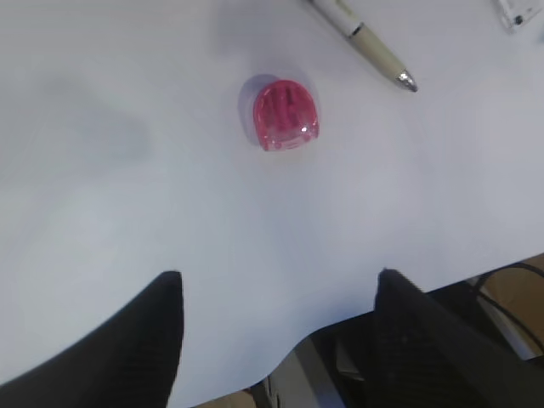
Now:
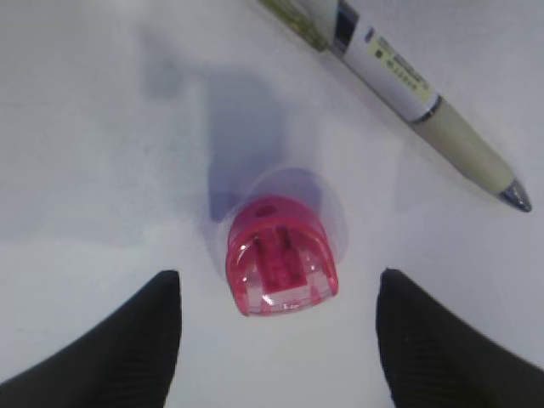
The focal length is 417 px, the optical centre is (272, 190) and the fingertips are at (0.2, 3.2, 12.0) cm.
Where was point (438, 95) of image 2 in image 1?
[360, 21]
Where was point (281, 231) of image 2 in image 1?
[287, 90]
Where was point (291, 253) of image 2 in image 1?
[292, 106]
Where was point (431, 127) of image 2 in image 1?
[358, 38]
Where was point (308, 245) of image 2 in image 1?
[302, 99]
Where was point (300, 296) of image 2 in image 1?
[297, 134]
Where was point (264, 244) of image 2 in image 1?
[277, 98]
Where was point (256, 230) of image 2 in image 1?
[273, 88]
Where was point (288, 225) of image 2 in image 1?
[291, 86]
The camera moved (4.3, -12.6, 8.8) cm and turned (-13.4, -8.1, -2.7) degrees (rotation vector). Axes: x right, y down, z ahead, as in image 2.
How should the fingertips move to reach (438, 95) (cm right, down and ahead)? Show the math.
In image 1: (360, 21)
Lens distortion: small
With the camera's turn undone = (360, 21) rotated by (13.4, 8.1, 2.7) degrees = (454, -112)
Parallax in y = -112 − 95 = -207 px
Pixels from centre = -112 − 190 = -302 px
Depth = (focal length × move down − pixels from centre × move ahead) / parallax = (417 × (-12.6) − (-302) × 8.8) / (-207) = (-5254.2 − (-2657.6)) / (-207) = -2596.6 / (-207) = 12.5 cm
Right of the camera = (x − centre x) × depth / focal length = (438 − 272) × 12.5 / 417 = 5.0 cm
Down from the camera = (y − centre y) × depth / focal length = (95 − 190) × 12.5 / 417 = -2.8 cm
From the fingertips = (right, down, depth) − fingertips = (5.0, -2.8, 12.5) − (0.2, 3.2, 12.0) = (4.8, -6.0, 0.5) cm
Between the fingers? no
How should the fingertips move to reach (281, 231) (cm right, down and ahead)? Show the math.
In image 1: (287, 90)
Lens distortion: small
With the camera's turn undone = (287, 90) rotated by (13.4, 8.1, 2.7) degrees = (359, -22)
Parallax in y = -22 − 231 = -253 px
Pixels from centre = -22 − 190 = -212 px
Depth = (focal length × move down − pixels from centre × move ahead) / parallax = (417 × (-12.6) − (-212) × 8.8) / (-253) = (-5254.2 − (-1865.6)) / (-253) = -3388.6 / (-253) = 13.4 cm
Right of the camera = (x − centre x) × depth / focal length = (281 − 272) × 13.4 / 417 = 0.3 cm
Down from the camera = (y − centre y) × depth / focal length = (231 − 190) × 13.4 / 417 = 1.3 cm
From the fingertips = (right, down, depth) − fingertips = (0.3, 1.3, 13.4) − (0.2, 3.2, 12.0) = (0.1, -1.9, 1.4) cm
Between the fingers? no
